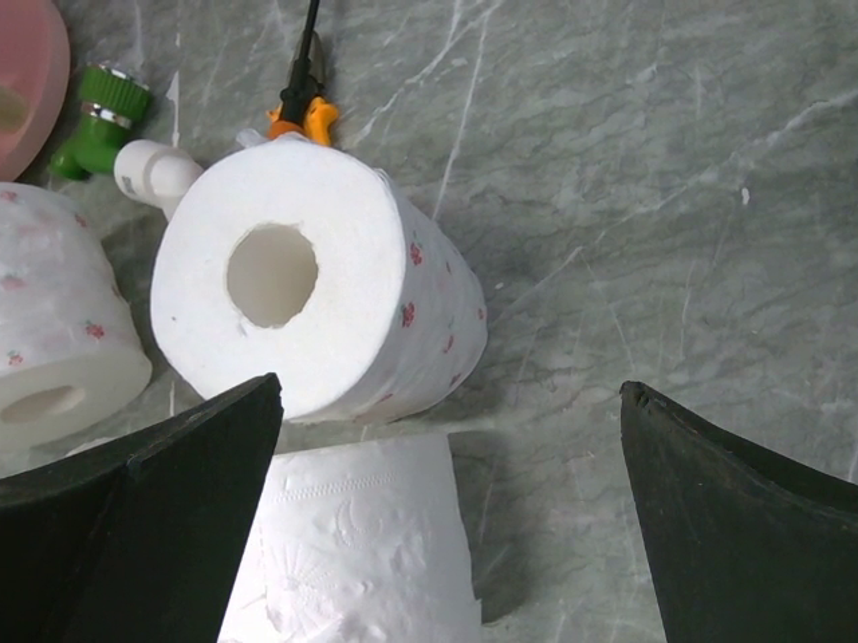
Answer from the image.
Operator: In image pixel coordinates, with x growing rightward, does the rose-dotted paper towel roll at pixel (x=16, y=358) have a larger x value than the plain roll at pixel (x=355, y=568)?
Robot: No.
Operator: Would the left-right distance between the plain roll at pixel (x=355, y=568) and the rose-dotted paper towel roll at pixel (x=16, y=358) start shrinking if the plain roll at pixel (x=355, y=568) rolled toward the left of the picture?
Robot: Yes.
